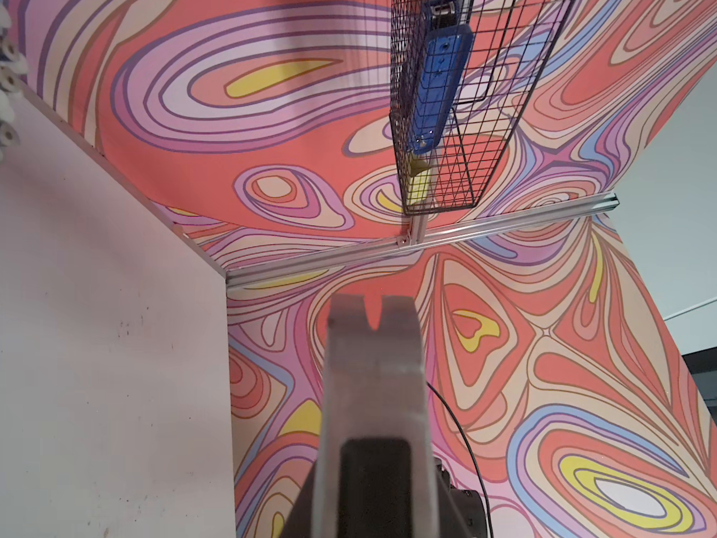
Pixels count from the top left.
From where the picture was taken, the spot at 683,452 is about 67.2 cm away.
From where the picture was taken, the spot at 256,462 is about 72.8 cm away.
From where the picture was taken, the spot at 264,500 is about 70.2 cm away.
